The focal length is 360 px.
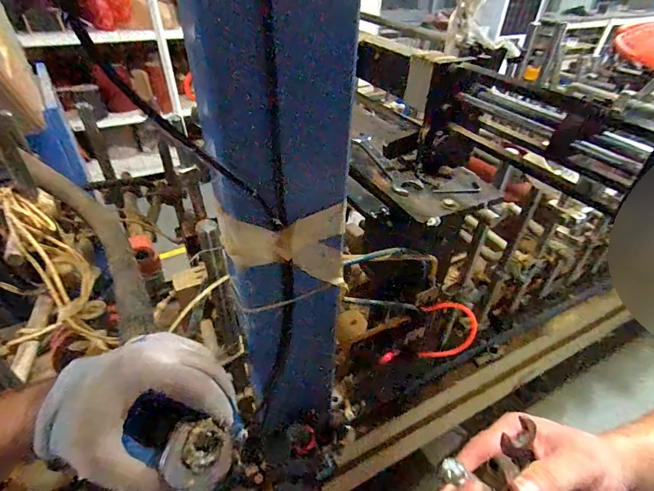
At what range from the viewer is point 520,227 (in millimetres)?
817

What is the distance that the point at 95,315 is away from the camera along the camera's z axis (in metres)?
0.68

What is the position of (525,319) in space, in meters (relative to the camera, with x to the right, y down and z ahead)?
(0.599, 0.223, 1.093)

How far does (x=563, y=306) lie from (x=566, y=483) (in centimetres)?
106.0

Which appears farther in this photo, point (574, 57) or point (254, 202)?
point (574, 57)

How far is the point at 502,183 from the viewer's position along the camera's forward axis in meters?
0.65

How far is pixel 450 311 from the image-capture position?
88.1 centimetres

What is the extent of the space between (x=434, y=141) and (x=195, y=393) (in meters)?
0.46

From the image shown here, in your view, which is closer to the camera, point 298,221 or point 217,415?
point 217,415

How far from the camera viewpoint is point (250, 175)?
0.30 meters

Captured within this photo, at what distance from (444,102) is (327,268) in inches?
11.59

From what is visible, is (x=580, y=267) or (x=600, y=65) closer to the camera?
(x=580, y=267)

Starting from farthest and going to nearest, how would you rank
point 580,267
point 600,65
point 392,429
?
point 600,65
point 580,267
point 392,429

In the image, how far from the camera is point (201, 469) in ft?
0.74

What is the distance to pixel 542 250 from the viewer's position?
0.90 metres

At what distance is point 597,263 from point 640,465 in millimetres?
1045

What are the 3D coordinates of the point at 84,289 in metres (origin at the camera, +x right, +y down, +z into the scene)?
(-0.405, 0.073, 0.606)

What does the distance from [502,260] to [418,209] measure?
19.36 inches

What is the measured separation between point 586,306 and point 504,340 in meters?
0.38

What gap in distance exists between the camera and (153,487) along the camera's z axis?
0.23 metres

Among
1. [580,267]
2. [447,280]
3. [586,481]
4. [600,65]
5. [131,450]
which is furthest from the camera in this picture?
[600,65]

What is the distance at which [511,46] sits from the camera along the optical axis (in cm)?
52.4

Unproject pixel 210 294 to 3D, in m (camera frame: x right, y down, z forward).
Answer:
(-0.143, 0.060, 0.443)
